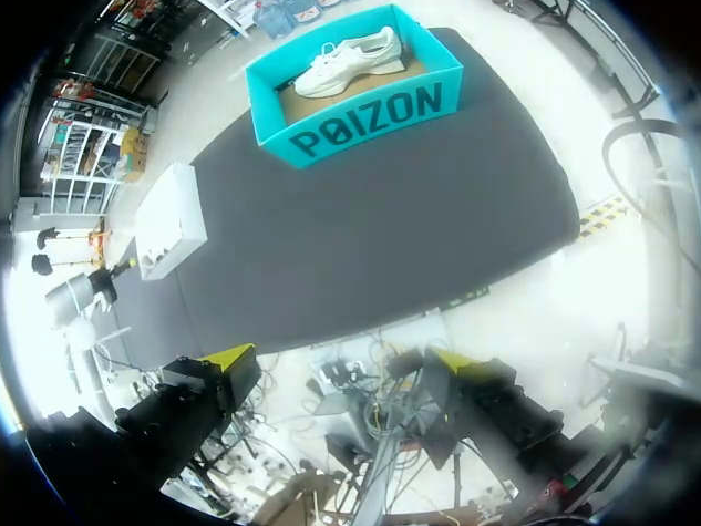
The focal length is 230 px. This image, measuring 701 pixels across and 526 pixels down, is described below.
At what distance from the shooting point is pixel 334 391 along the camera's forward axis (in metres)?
1.231

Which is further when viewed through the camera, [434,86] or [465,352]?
[465,352]

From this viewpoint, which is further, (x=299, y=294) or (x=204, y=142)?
(x=204, y=142)

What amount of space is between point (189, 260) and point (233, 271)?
8.92 inches

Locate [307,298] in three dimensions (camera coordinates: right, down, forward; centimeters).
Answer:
(-10.1, 8.3, 53.7)

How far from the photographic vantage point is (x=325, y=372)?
1.214m

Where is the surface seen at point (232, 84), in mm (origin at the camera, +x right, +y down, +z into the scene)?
(-1111, -1714, 1531)

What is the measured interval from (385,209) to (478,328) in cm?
100.3

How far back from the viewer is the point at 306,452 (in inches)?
59.31

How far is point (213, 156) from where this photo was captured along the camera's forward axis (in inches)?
24.05

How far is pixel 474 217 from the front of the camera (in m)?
0.422

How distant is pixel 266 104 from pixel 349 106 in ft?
0.787

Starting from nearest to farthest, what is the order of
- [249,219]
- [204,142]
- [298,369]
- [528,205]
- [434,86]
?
[434,86] < [528,205] < [249,219] < [298,369] < [204,142]

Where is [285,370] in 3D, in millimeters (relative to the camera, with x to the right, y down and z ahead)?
(-452, 750, 1468)

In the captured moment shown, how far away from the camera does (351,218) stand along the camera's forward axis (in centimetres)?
49.5

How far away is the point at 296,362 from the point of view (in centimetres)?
143.1

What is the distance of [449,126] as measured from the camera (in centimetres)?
41.9

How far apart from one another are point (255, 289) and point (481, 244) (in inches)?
21.71

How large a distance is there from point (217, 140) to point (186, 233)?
1.075 feet

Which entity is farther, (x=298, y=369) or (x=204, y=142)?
(x=204, y=142)

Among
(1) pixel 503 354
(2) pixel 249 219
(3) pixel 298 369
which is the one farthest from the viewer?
(3) pixel 298 369

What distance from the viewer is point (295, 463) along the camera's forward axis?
156.5 cm

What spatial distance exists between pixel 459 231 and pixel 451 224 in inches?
0.88
